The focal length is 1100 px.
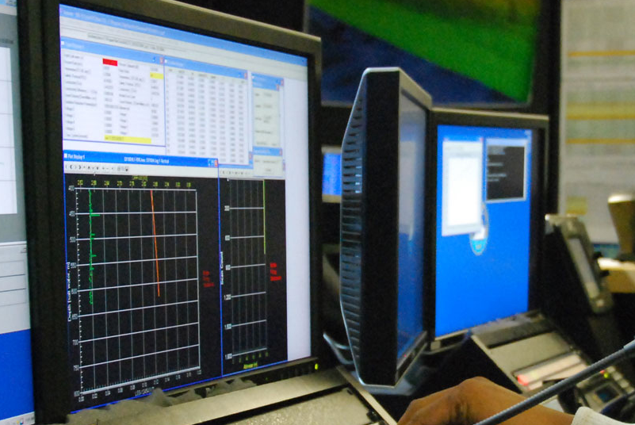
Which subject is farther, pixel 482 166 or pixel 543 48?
pixel 543 48

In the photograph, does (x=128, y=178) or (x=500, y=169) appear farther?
(x=500, y=169)

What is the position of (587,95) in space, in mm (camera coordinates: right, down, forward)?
(1014, -441, 4093)

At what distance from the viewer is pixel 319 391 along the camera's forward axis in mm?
1174

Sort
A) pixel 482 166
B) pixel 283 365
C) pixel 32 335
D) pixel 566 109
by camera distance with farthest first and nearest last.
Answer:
pixel 566 109 > pixel 482 166 > pixel 283 365 > pixel 32 335

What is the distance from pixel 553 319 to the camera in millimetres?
2062

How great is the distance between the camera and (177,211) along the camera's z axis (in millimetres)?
1000

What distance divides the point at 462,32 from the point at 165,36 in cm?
343

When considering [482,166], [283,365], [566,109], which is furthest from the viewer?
[566,109]

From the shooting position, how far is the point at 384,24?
4412mm

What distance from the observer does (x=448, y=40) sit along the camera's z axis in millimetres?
4335

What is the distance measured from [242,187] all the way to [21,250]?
285 millimetres

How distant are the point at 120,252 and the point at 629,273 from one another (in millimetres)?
1546

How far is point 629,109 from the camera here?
4021mm

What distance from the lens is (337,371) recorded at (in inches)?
48.3

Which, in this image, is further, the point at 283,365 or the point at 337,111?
the point at 337,111

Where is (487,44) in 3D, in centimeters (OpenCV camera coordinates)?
(66, -65, 427)

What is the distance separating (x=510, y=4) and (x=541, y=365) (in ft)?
9.02

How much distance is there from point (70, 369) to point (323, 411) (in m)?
0.34

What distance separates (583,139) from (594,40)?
0.37 metres

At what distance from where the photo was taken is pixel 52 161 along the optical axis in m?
0.86

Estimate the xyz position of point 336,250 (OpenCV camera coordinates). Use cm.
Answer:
(3, 7, 193)

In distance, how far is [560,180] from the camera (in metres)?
4.13
